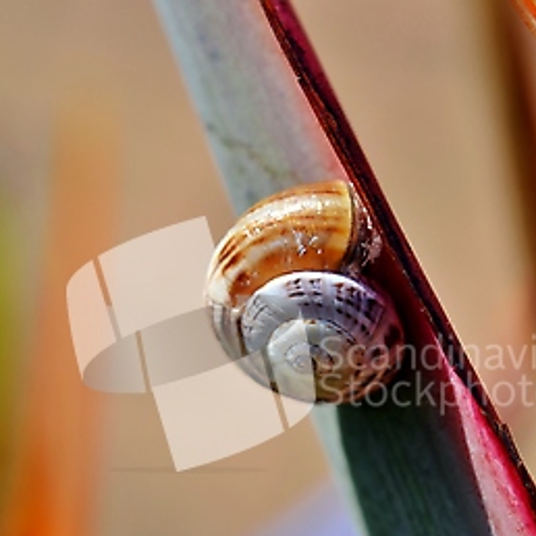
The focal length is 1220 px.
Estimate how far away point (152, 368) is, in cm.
12.7
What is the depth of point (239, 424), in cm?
12.6
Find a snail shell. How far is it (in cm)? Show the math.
Pixel: (304, 298)
Opposite edges: (271, 198), (341, 402)
Size in the image = √((341 − 271)² + (402 − 198)²) = 216 px
Real size ≈ 1.6 cm
Distance = focal length × real size ÷ size in the image = 1220 × 1.6 ÷ 216 = 9.0 cm
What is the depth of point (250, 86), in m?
0.092
